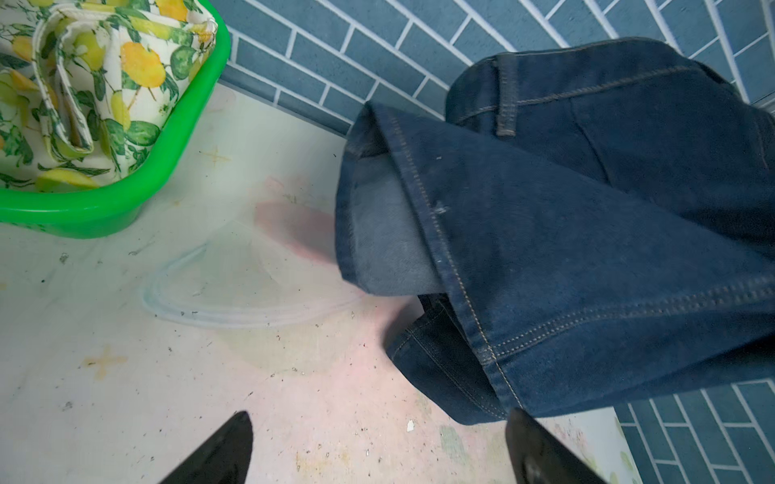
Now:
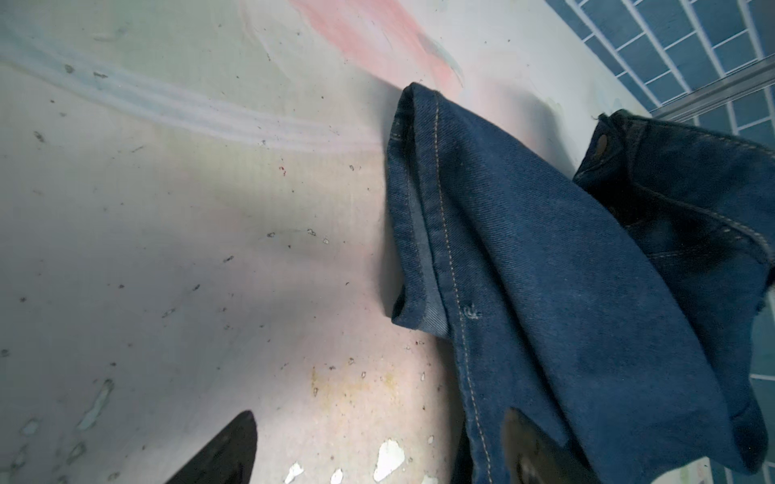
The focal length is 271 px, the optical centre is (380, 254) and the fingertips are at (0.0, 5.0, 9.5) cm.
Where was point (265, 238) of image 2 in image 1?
[269, 378]
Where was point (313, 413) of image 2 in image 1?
[296, 482]
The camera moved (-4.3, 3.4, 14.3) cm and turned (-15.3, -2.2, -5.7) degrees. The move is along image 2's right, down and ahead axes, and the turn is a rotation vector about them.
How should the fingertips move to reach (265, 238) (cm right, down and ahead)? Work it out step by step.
Same point in image 1: (269, 378)
Lens distortion: small, but non-square pixels can throw off triangulation
Estimated depth ≈ 13.6 cm
Right of the camera = (x - centre x) · depth / focal length = (265 - 380) · 13.6 / 271 = -5.8 cm
Down from the camera = (y - centre y) · depth / focal length = (238 - 254) · 13.6 / 271 = -0.8 cm
Offset = (right, down, depth) - fingertips = (-5.8, -0.8, 13.6) - (0.0, 5.0, 9.5) = (-5.8, -5.8, 4.1) cm
Would closing now pinch that exact spot? no
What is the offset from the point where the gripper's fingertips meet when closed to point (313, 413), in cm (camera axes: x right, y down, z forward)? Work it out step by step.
Same point in image 1: (296, 482)
Lens distortion: small, but non-square pixels can throw off triangulation
Estimated depth ≈ 13.6 cm
Right of the camera ≈ -3.4 cm
Down from the camera ≈ 7.5 cm
Offset = (right, down, depth) - fingertips = (-3.4, 7.5, 13.6) - (0.0, 5.0, 9.5) = (-3.4, 2.5, 4.1) cm
Would closing now pinch that exact spot? no
